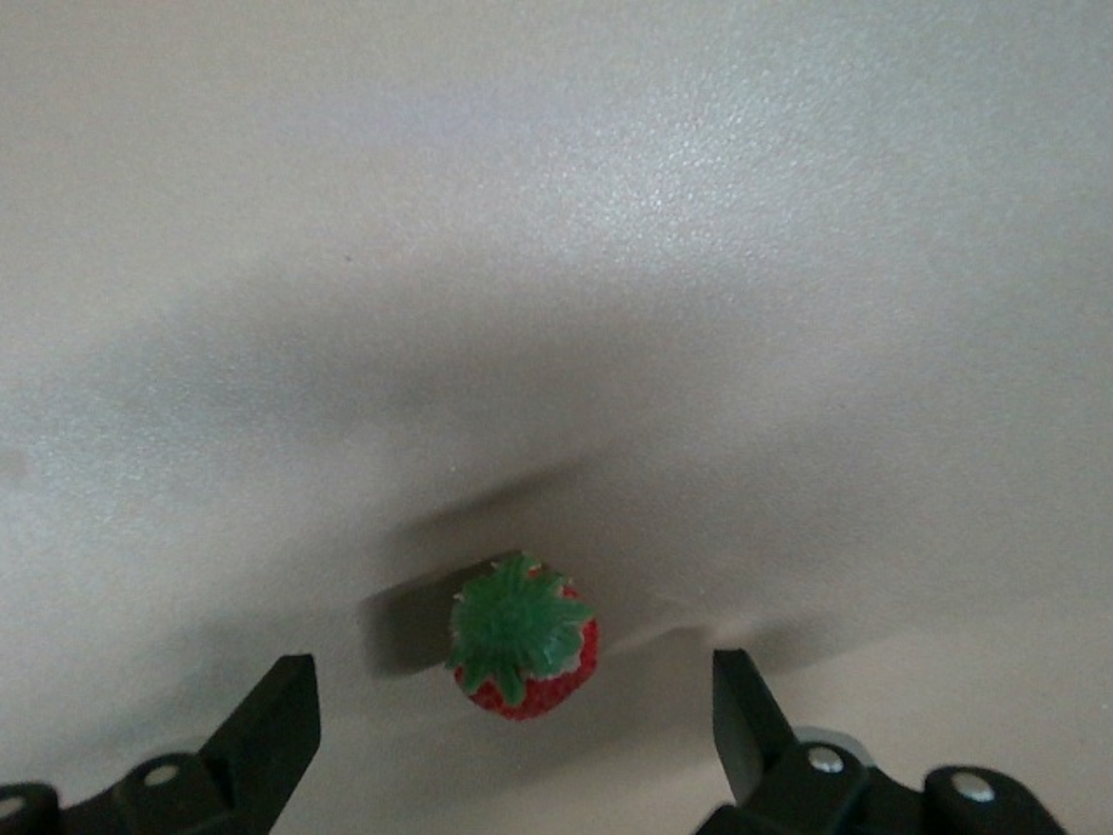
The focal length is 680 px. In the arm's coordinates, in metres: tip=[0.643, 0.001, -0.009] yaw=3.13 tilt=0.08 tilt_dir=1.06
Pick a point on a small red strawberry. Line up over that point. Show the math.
Small red strawberry: at (524, 627)
Spot straight below the gripper: (516, 665)
Offset right in the picture ≈ 0.005 m
Offset up in the picture ≈ 0.022 m
Picture right, in the arm's axes = (cos(yaw), sin(yaw)) = (cos(3.13), sin(3.13)) = (-1.000, 0.012)
Picture up, in the arm's axes = (-sin(yaw), cos(yaw)) = (-0.012, -1.000)
Move = offset right × picture right + offset up × picture up = 0.005 × (-1.000, 0.012) + 0.022 × (-0.012, -1.000) = (-0.005, -0.022) m
Goal = tip + move = (0.643, 0.001) + (-0.005, -0.022) = (0.638, -0.021) m
Distance to move = √((-0.005)² + (-0.022)²) = 0.023 m
Already lined up (within 0.02 m)? 0.023 ≥ 0.02, so no
